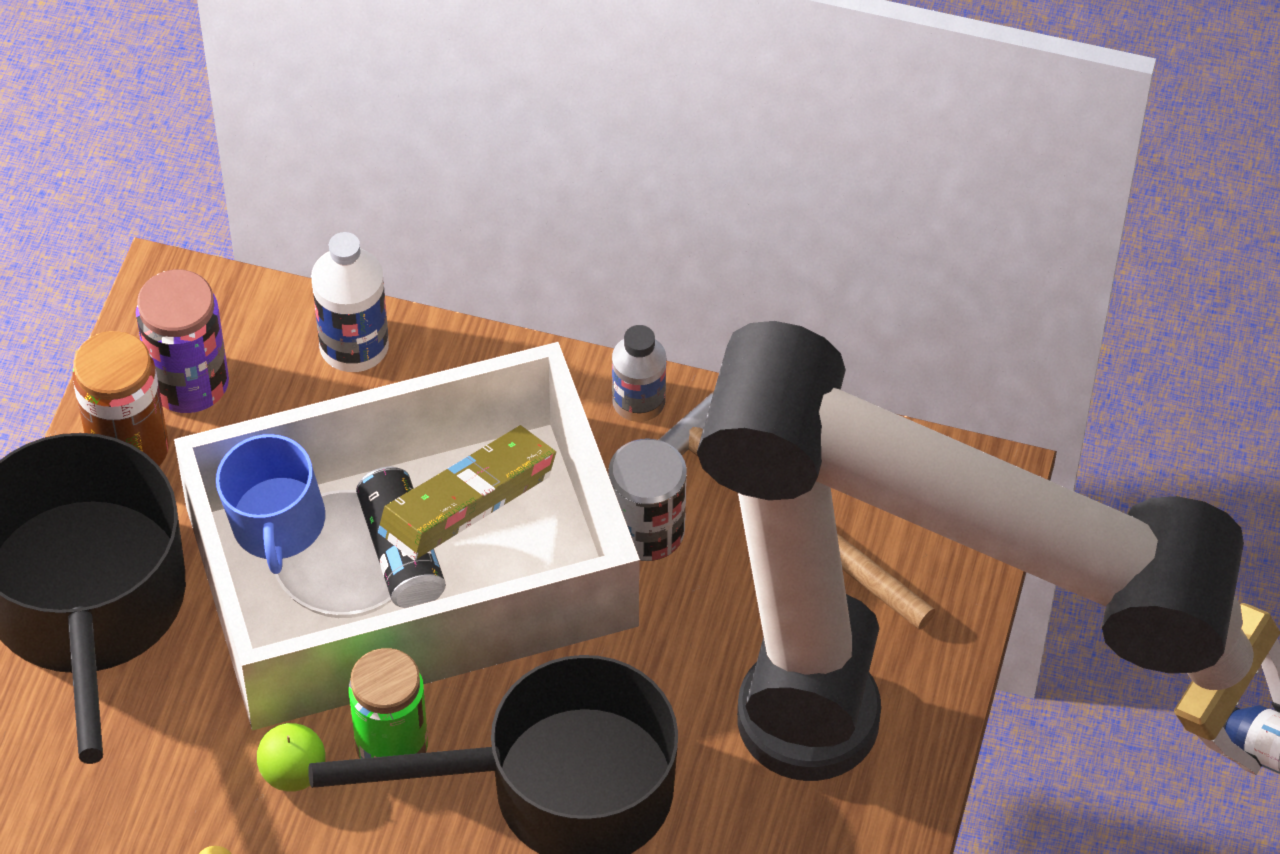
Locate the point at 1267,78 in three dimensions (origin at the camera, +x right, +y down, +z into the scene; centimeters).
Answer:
(86.4, -48.0, 505.3)

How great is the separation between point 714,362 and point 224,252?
101.2 centimetres

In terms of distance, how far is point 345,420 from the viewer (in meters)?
3.518

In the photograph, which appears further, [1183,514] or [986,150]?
[986,150]

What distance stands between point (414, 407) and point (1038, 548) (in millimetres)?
756

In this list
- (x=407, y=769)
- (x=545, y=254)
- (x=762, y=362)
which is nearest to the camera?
(x=762, y=362)

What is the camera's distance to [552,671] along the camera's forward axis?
338.5 centimetres

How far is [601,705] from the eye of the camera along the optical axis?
11.294ft

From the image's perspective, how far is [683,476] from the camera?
136.79 inches

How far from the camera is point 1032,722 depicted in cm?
448.0

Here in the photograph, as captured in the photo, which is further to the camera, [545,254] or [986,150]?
[545,254]

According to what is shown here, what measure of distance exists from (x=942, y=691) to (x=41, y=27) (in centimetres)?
212.7

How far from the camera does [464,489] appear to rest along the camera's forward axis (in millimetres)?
3465

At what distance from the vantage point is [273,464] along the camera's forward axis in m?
3.510

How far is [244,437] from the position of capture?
3.489m

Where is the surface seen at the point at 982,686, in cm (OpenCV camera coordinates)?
(32.4, 24.5, 347.2)

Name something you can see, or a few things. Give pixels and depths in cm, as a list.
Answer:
- pot [86, 562]: 353.9 cm
- mug [271, 498]: 352.0 cm

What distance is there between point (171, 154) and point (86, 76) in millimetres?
186
